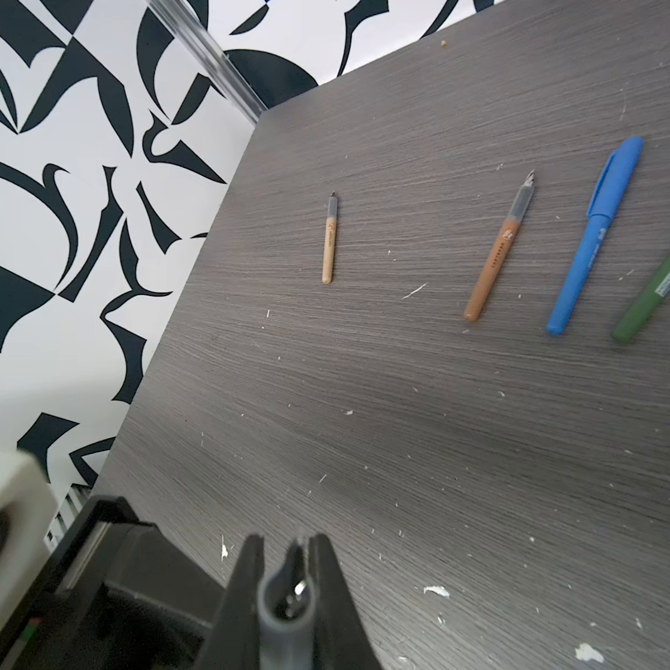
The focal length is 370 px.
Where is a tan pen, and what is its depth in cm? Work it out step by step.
Pixel: (512, 221)
Endpoints: (468, 320), (533, 176)
Apparent span = sqrt((533 - 468)^2 + (320 - 176)^2) = 158 px
Real span ≈ 12.1 cm
Distance = focal length * real span / apparent span = 370 * 12.1 / 158 = 28.3 cm
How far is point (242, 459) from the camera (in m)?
0.398
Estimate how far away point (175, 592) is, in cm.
12.1
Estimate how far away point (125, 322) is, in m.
0.663
